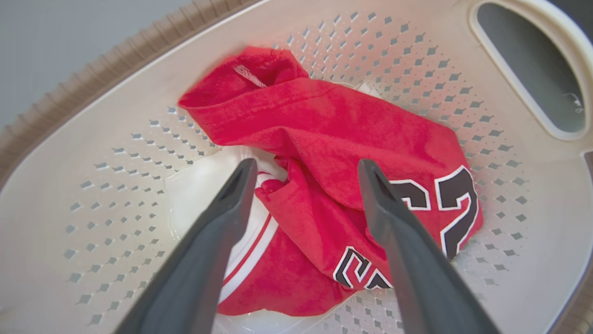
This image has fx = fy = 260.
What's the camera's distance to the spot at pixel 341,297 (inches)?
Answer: I'd estimate 8.5 inches.
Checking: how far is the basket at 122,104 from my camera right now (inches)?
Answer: Roughly 4.4 inches.
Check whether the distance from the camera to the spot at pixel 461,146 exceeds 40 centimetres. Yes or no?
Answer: no
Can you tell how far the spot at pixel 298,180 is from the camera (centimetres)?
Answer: Roughly 18.4 centimetres from the viewpoint.
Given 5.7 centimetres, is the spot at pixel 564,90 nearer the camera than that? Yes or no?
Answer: no
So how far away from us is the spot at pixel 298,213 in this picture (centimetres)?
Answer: 18.9 centimetres from the camera.
